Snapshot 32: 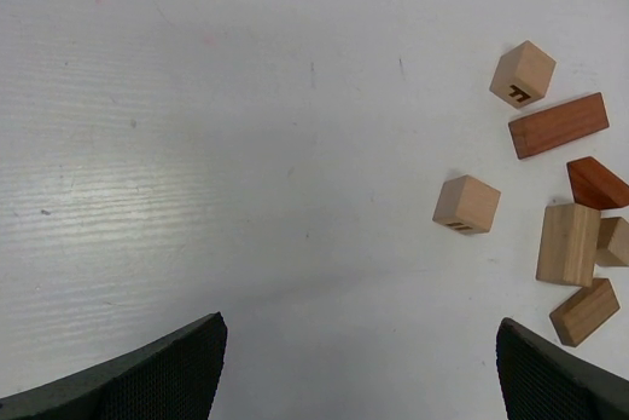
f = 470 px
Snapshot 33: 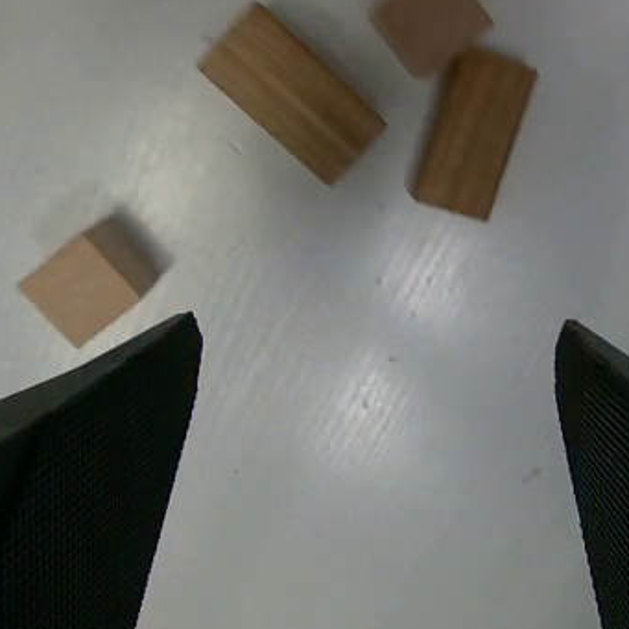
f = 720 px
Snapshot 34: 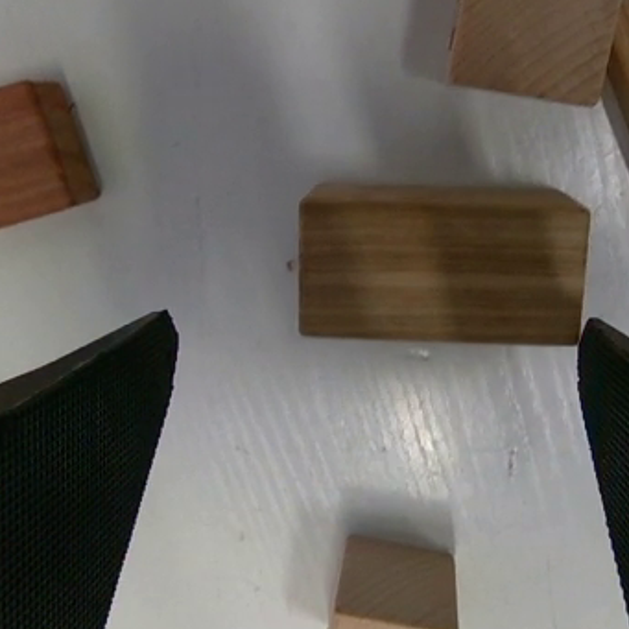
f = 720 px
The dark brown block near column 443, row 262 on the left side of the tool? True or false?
false
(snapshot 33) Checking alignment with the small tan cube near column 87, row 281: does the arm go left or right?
left
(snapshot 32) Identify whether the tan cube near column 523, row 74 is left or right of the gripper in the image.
right
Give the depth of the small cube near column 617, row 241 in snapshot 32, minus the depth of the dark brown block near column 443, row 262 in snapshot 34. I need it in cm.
22.0 cm
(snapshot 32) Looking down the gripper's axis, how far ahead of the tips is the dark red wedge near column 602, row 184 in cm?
20.7 cm
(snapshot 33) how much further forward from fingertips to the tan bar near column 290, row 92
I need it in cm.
11.0 cm
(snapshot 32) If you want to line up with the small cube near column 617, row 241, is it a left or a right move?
right
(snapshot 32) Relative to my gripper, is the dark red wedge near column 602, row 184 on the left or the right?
right
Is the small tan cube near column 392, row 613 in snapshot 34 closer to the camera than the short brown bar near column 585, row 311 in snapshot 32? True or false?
true
